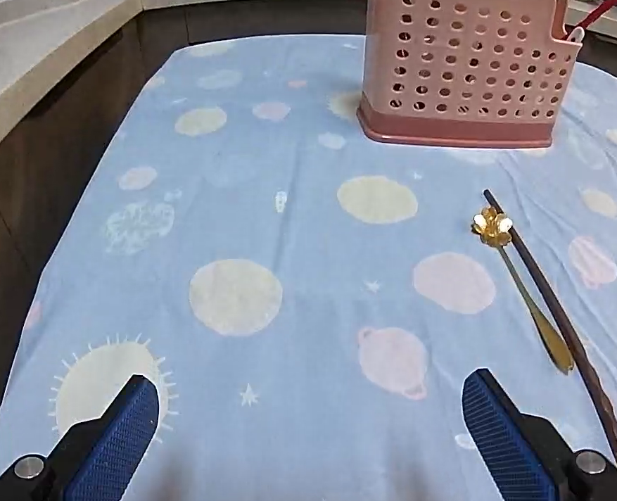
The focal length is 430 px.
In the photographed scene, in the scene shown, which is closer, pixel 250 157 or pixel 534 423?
pixel 534 423

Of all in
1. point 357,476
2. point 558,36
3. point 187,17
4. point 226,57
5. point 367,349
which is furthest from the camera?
point 187,17

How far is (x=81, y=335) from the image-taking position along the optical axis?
0.672ft

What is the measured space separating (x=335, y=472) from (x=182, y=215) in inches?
7.17

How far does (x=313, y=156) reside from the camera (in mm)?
319

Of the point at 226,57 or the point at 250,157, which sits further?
the point at 226,57

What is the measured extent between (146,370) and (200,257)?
0.076 metres

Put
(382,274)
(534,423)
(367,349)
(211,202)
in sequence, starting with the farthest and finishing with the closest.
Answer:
(211,202)
(382,274)
(367,349)
(534,423)

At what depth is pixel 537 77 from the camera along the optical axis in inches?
11.83

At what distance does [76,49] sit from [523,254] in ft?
1.775

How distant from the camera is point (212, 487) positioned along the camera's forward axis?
0.509ft

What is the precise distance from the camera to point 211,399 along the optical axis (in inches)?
7.25

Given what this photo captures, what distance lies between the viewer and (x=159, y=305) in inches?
8.68

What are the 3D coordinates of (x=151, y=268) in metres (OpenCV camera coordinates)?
(-0.090, 0.010, 0.239)

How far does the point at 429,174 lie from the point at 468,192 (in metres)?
0.032

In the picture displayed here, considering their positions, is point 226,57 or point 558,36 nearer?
point 558,36

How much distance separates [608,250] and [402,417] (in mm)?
201

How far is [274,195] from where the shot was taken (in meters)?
0.285

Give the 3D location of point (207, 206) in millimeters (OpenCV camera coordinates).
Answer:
(-65, -29, 276)

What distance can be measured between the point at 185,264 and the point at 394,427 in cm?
14.4

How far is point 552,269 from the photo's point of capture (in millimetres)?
240

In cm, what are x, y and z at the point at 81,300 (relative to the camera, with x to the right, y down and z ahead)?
(-12.9, 2.8, 22.1)

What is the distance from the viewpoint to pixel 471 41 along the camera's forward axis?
27.6cm
